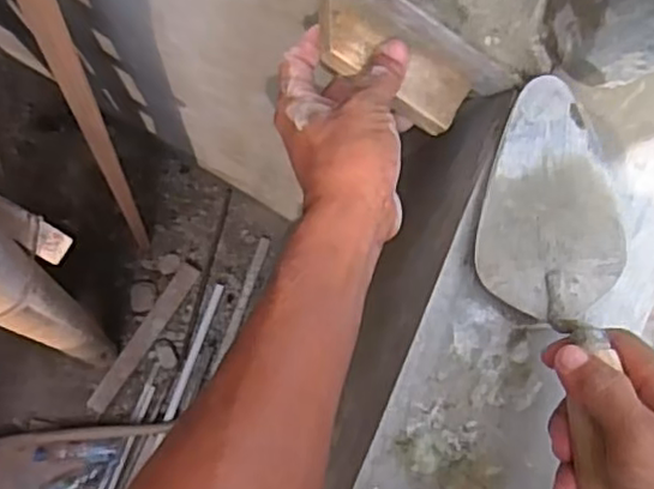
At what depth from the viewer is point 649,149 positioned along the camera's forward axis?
0.434m

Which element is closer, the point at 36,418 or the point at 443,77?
the point at 443,77

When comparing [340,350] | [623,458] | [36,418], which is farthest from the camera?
[36,418]

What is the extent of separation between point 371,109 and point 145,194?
5.242ft

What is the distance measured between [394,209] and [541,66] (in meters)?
0.127

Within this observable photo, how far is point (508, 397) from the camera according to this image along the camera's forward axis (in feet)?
1.405

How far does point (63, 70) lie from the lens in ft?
2.411

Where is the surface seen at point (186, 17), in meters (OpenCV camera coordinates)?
(-0.134, -0.217, 0.715)

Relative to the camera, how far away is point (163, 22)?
76.7 cm

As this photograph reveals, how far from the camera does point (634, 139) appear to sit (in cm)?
43.4

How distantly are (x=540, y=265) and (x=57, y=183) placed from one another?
165.5cm

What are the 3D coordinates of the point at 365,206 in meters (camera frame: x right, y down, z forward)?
(0.020, -0.019, 0.376)

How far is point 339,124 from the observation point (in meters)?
0.391

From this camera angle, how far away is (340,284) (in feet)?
1.188

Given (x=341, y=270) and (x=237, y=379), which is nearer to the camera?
(x=237, y=379)

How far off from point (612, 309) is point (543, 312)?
0.061m

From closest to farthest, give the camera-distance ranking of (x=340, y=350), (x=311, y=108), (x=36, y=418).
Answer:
1. (x=340, y=350)
2. (x=311, y=108)
3. (x=36, y=418)

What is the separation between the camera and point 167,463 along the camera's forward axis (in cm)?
29.7

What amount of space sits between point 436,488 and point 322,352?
0.136 meters

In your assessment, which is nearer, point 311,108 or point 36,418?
point 311,108

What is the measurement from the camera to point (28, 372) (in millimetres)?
1886

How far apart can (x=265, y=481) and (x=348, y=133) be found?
18.2 cm

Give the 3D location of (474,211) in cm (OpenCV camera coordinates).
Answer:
(8.4, -1.9, 41.7)
